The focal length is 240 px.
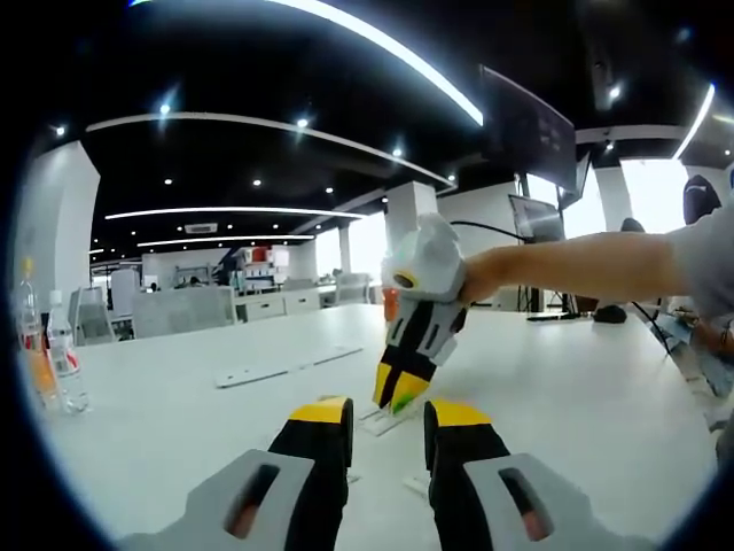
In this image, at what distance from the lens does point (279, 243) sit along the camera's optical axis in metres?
5.665

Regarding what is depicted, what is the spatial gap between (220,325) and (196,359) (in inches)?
23.45

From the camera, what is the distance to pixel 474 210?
4.597 meters

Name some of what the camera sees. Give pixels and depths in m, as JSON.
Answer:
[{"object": "counter", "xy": [575, 392], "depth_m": 0.193}, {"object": "socket holder cover", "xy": [384, 419], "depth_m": 0.223}]

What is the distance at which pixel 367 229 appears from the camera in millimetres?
5536

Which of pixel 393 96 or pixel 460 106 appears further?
pixel 393 96

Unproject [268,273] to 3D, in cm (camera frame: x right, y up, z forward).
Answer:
(-275.2, 24.9, 526.7)

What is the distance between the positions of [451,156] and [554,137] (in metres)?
3.320

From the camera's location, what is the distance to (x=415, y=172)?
4.166 meters

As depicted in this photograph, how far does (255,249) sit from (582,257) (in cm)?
611.6

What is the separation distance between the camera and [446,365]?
0.354 metres

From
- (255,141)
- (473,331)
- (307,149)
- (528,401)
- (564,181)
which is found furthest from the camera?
(307,149)

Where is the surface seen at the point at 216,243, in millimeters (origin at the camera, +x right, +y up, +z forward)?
(-4592, 1095, 5353)

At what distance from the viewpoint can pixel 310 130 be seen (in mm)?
2323

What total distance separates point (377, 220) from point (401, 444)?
554.5cm

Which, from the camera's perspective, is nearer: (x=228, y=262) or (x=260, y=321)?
(x=260, y=321)

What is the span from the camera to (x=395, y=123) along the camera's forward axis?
2.663 m

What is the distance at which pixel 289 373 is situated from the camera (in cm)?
36.4
